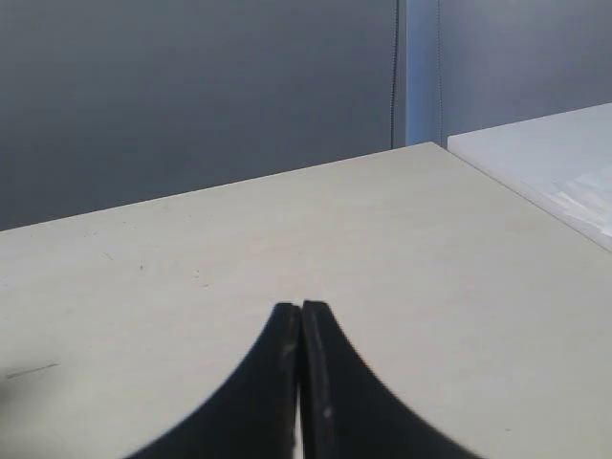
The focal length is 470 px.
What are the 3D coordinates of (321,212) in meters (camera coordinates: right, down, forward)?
(0.021, 0.003, 0.588)

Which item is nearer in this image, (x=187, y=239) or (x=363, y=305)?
(x=363, y=305)

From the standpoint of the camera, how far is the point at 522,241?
1.583 ft

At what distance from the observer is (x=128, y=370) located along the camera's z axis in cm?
39.2

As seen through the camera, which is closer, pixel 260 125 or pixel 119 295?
pixel 119 295

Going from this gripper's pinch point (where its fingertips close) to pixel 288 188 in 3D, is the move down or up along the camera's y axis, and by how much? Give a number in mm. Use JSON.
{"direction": "up", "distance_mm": 62}

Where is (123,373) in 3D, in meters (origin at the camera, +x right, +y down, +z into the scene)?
(-0.148, 0.134, 0.390)

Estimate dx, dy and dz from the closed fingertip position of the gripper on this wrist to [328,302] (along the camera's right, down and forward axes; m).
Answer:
(0.023, 0.053, 0.315)

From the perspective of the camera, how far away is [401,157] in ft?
2.325

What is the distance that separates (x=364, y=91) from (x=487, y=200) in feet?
1.639

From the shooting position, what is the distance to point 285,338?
0.310ft

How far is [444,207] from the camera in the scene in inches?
22.21

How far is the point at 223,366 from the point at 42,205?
0.669 metres

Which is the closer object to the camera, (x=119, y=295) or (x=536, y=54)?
(x=119, y=295)

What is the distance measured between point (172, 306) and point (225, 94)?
54.1 cm

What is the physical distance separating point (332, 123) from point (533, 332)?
698 mm

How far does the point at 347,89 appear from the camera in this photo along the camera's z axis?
0.979 m

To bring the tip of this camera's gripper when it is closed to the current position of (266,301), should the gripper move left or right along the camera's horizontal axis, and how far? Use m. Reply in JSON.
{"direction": "left", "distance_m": 0.036}

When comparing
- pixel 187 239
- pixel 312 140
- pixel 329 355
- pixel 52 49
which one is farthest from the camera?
pixel 312 140

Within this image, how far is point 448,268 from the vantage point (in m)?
0.459

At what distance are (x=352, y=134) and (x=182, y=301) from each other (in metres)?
0.658

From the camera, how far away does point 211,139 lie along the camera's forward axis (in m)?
0.930

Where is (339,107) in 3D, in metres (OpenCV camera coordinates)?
(0.074, -0.216, 0.991)

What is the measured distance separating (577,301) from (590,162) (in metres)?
0.279

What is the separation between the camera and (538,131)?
705 mm

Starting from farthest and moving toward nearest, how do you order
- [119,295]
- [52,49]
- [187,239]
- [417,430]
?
[52,49], [187,239], [119,295], [417,430]

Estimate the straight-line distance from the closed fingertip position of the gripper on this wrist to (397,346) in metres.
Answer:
0.279
